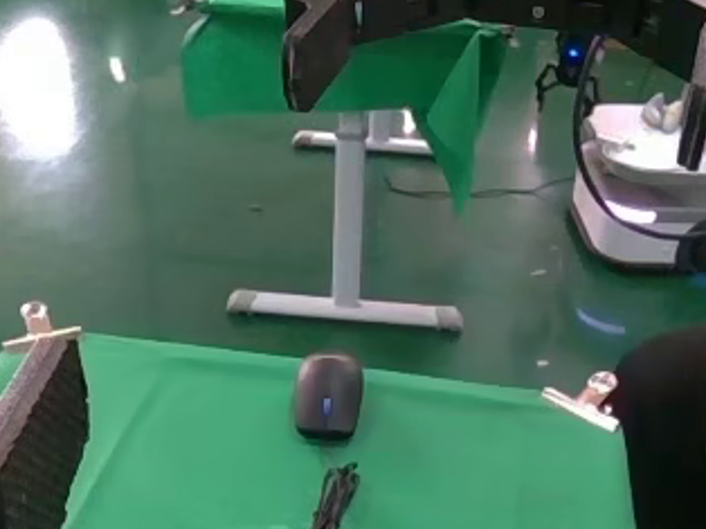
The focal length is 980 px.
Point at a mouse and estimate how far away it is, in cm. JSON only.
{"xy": [329, 395], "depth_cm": 85.8}
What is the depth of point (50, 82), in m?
3.652
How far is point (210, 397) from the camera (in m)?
0.892
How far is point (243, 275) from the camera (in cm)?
259.4
